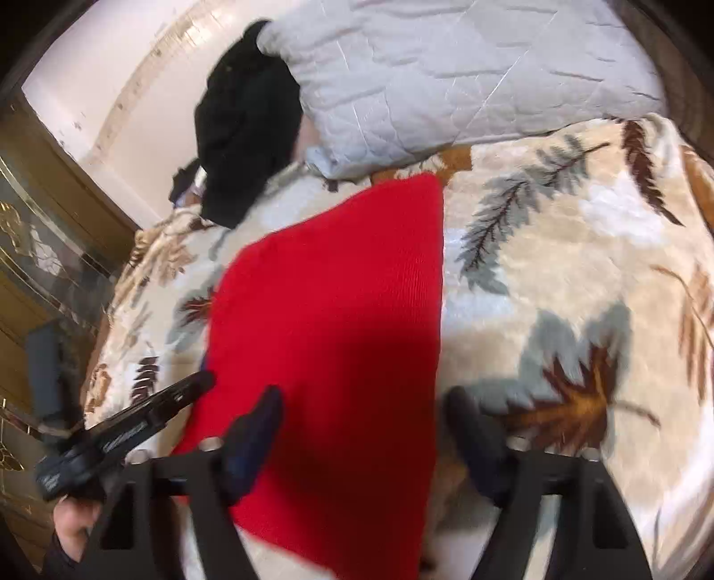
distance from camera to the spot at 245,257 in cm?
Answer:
26 cm
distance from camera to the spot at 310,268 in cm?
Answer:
21 cm
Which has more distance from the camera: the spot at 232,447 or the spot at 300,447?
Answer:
the spot at 300,447
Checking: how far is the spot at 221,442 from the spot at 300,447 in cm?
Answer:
8 cm
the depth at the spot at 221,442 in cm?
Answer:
7 cm
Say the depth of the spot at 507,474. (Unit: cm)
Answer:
6 cm
